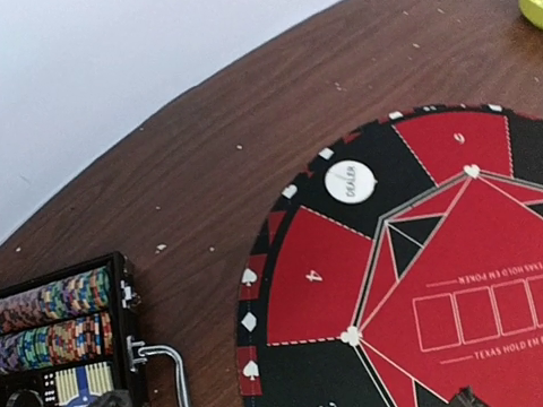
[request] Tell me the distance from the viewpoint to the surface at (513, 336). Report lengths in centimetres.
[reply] 26.4 centimetres
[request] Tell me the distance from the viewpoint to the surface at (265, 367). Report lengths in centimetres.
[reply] 29.3 centimetres
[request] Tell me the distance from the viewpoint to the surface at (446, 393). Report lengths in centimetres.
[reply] 25.4 centimetres
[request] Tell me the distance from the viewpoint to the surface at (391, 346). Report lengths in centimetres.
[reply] 28.3 centimetres
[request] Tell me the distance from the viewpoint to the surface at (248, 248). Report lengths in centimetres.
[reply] 35.4 centimetres
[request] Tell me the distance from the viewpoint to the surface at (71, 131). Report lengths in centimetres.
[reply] 42.5 centimetres
